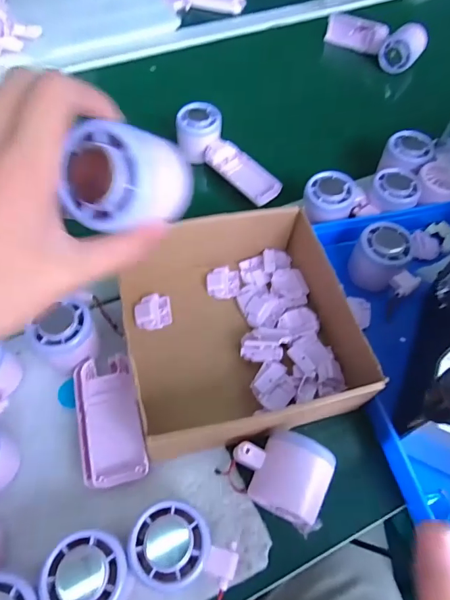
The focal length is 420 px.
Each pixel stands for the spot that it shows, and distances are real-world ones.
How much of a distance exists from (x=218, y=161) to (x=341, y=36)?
1.331 feet

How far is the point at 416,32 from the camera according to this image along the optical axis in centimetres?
68.7

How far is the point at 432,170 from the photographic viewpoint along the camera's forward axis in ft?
1.630

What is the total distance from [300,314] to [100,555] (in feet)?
0.862

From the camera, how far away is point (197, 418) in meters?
0.397

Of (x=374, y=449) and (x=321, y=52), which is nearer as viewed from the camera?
(x=374, y=449)

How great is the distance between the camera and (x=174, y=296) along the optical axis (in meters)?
0.445

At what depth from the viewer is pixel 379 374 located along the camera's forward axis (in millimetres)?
346

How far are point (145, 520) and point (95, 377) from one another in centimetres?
13.1

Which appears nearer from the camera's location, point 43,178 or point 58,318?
point 43,178

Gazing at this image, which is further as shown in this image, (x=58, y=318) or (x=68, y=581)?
(x=58, y=318)

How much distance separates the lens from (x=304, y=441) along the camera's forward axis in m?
0.331

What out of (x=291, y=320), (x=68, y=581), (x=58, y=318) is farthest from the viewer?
(x=291, y=320)

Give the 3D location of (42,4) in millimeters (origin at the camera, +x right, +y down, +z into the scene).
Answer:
(-339, -547, 787)

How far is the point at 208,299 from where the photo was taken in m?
0.448

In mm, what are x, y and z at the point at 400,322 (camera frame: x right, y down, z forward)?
(178, 23, 432)

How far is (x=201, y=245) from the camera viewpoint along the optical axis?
0.453 metres

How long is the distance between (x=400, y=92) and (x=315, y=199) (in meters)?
0.449

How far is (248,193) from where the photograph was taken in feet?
1.724

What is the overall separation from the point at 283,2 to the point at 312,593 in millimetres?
960

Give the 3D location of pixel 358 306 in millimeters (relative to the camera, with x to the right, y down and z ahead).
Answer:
(142, 7, 449)

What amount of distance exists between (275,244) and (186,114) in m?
0.216

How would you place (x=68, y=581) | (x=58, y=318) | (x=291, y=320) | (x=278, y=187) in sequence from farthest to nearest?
(x=278, y=187) > (x=291, y=320) > (x=58, y=318) > (x=68, y=581)
